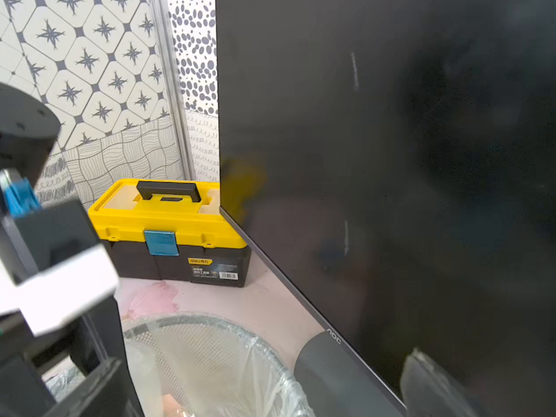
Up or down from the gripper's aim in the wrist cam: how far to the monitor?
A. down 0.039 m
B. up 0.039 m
B
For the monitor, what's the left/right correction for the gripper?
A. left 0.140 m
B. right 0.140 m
B
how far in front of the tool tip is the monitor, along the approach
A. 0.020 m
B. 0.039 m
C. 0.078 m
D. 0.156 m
D
